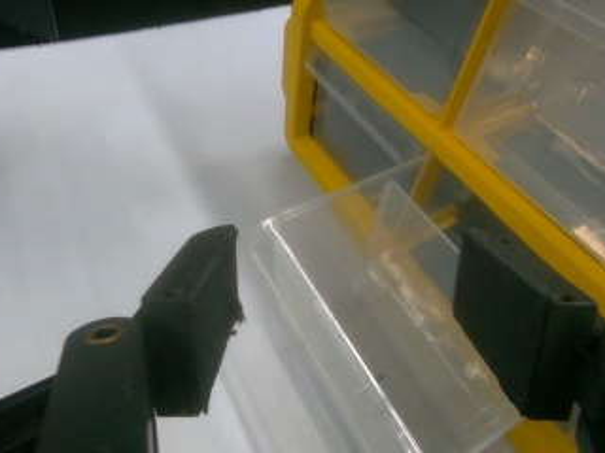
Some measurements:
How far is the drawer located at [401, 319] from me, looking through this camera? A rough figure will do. Approximately 27 cm.
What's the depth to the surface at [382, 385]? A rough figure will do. The surface at [382, 385] sits about 24 cm away.
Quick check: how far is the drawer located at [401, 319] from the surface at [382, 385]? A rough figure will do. It's about 5 cm.
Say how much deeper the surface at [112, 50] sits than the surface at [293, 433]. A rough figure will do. 21 cm.
